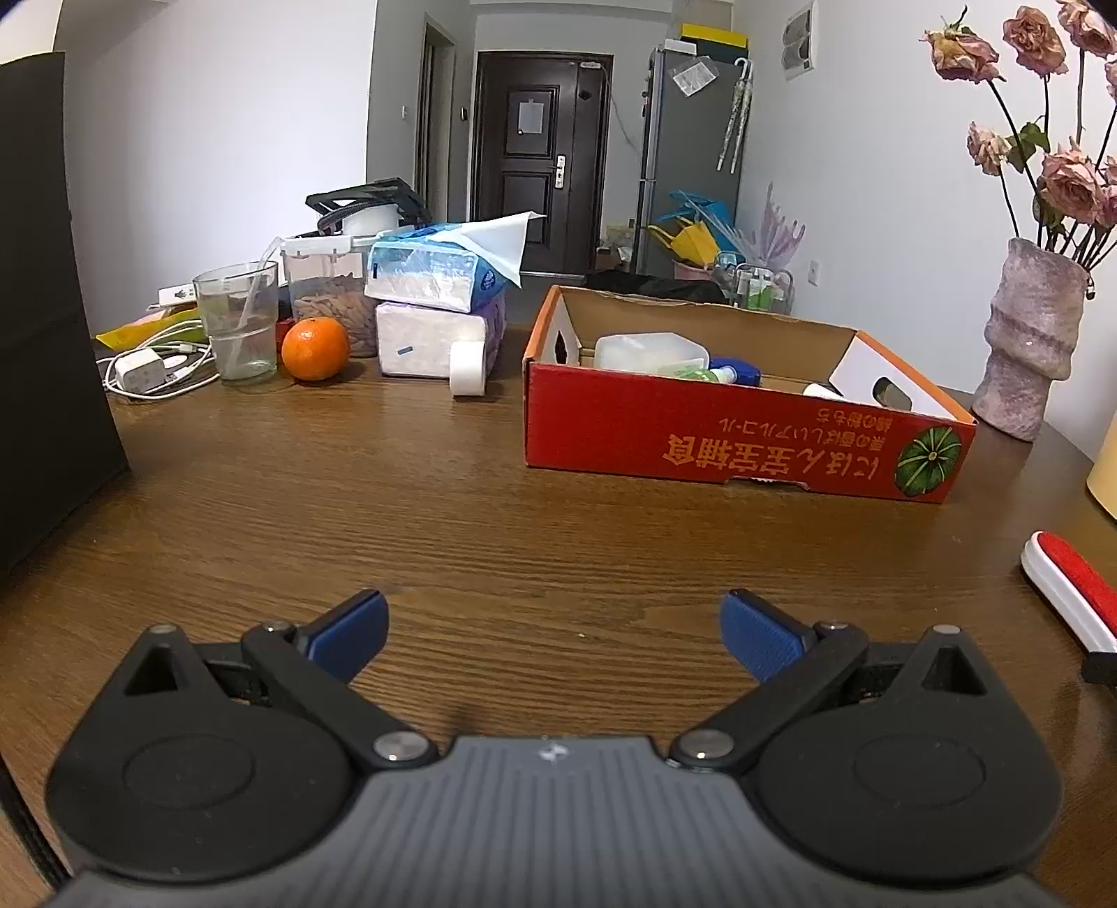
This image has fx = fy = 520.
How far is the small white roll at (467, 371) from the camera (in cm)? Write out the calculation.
Physical size ~ 4.4 cm
Opposite edges: (467, 341), (467, 395)
Apparent size = 395 - 341 = 54 px
Depth = focal length * physical size / apparent size = 520 * 4.4 / 54 = 42.4 cm
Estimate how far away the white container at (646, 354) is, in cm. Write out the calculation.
Physical size ~ 10.1 cm
Opposite edges: (595, 353), (708, 353)
Apparent size = 708 - 595 = 113 px
Depth = focal length * physical size / apparent size = 520 * 10.1 / 113 = 46.5 cm
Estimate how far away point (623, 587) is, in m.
0.25
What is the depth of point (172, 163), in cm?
208.9
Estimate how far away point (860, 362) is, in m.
0.47
